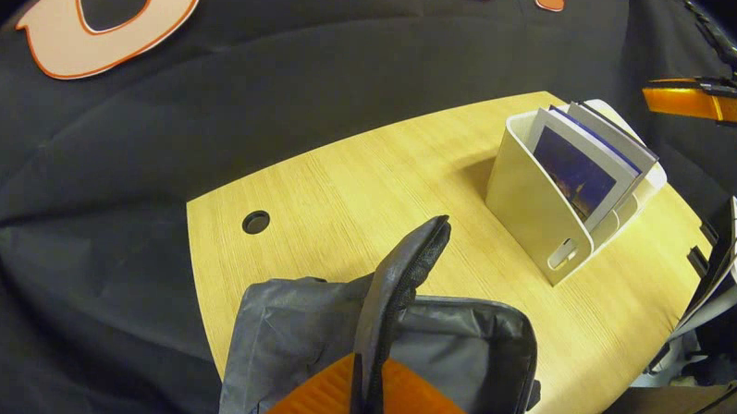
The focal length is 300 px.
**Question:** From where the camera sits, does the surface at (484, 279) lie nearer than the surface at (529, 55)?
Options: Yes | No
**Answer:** Yes

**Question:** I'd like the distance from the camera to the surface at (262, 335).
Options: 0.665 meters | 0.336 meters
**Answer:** 0.336 meters

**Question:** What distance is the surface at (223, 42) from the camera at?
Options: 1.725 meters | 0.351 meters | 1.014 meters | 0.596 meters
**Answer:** 0.351 meters

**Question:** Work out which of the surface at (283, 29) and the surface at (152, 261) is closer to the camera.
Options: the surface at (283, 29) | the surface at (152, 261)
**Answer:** the surface at (283, 29)

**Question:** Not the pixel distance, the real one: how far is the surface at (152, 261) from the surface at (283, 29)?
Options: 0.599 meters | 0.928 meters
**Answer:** 0.599 meters

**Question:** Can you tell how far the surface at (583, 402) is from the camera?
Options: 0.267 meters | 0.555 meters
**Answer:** 0.267 meters

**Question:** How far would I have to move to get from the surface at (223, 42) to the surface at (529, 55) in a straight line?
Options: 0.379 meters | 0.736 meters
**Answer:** 0.736 meters

